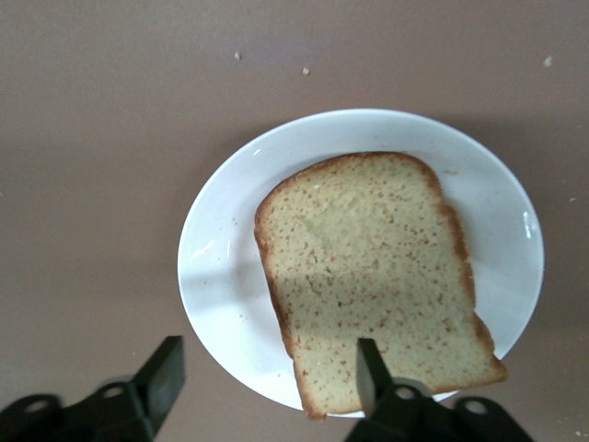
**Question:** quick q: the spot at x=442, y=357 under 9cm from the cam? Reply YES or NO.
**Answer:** NO

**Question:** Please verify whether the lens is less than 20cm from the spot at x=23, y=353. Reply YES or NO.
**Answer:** NO

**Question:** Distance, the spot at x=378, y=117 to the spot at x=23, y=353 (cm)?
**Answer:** 35.5cm

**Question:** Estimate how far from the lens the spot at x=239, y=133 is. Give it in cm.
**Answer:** 22.3cm

